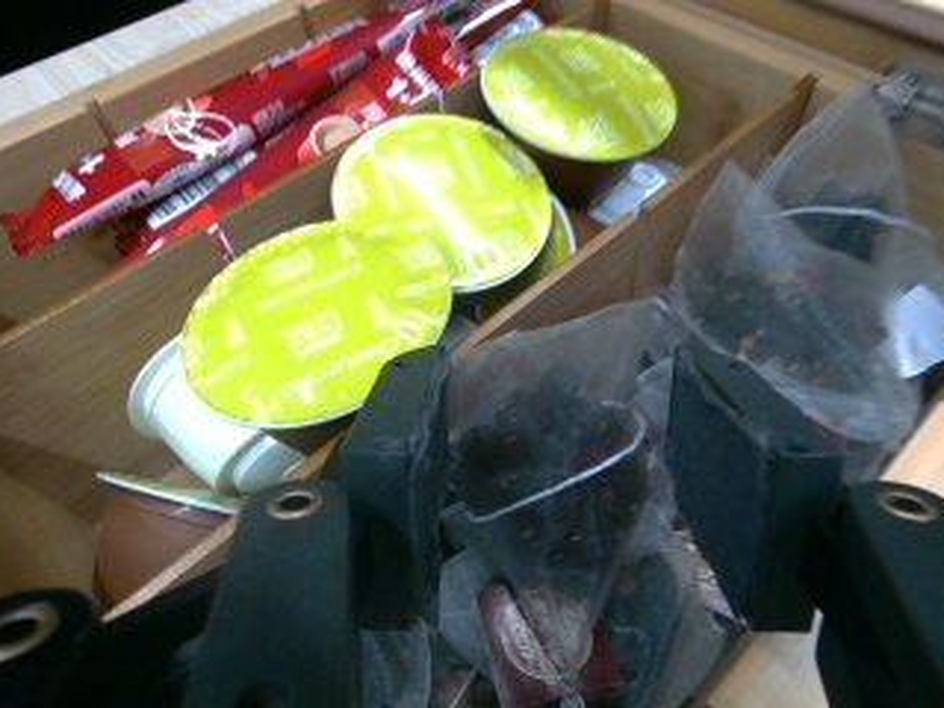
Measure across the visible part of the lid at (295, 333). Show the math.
Real size ≈ 5.1 cm
Edge pixels: (212, 405), (411, 235)
Size in pixels = √((411 - 212)² + (405 - 235)²) = 262 px
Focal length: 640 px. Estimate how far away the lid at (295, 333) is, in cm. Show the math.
Distance = focal length × real size / size in pixels = 640 × 5.1 / 262 = 12.5 cm
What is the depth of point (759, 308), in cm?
13.0
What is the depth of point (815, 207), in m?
0.144
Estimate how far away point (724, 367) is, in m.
0.090
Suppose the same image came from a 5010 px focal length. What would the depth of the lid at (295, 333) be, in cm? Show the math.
Distance = focal length × real size / size in pixels = 5010 × 5.1 / 262 = 97.5 cm
